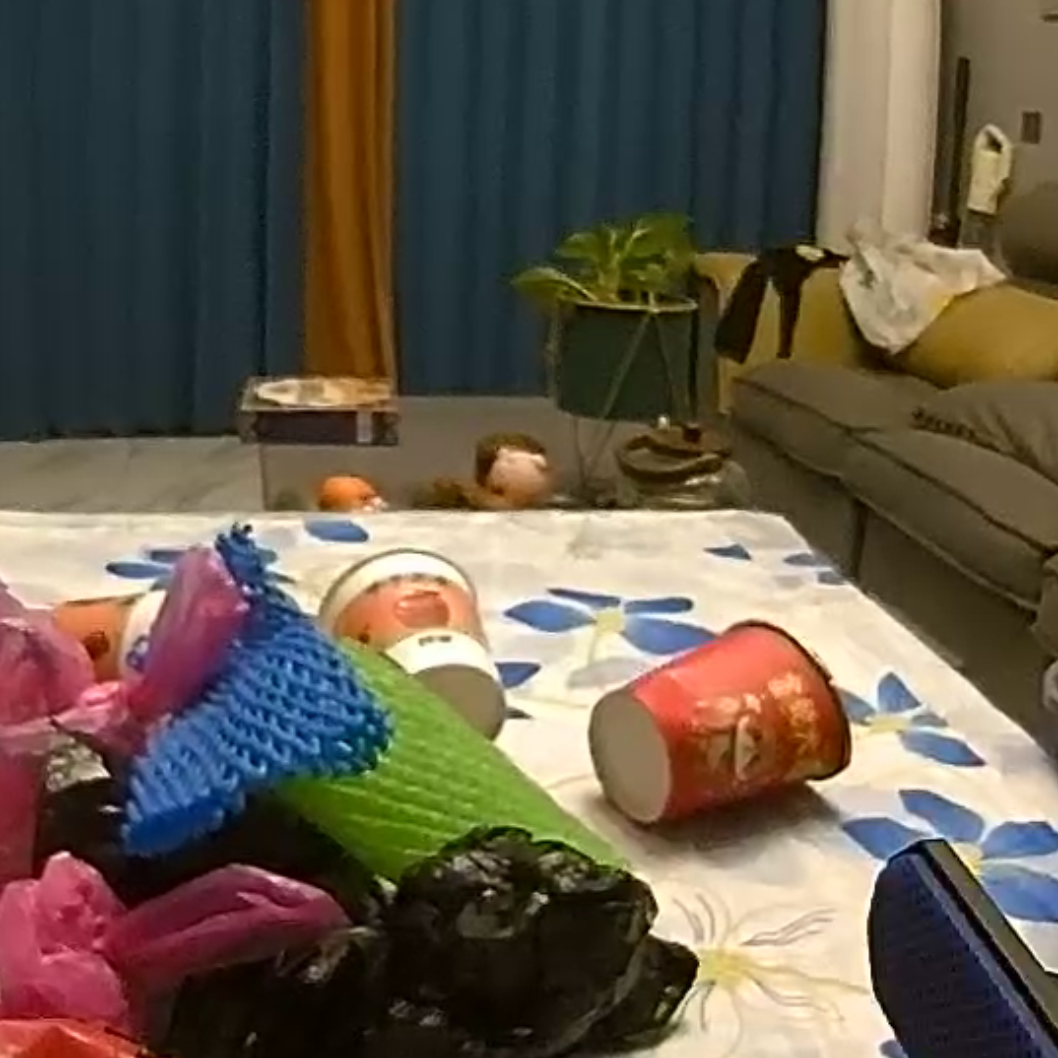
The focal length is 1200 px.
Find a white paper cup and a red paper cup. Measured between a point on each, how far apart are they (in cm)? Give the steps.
White paper cup: pixel (420, 623), depth: about 48.1 cm
Red paper cup: pixel (716, 751), depth: about 42.5 cm
Gap in the image plane: about 11.6 cm
Depth gap = 48.1 - 42.5 = 5.6 cm
Distance = sqrt(gap in the image plane^2 + depth gap^2) = sqrt(11.6^2 + 5.6^2) = 12.9 cm
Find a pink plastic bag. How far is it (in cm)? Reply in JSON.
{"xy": [125, 938], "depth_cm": 29.6}
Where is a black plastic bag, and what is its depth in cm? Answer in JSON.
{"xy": [440, 978], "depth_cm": 27.6}
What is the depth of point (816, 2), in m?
3.336
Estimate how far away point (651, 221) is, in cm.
161.1
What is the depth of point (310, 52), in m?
3.223
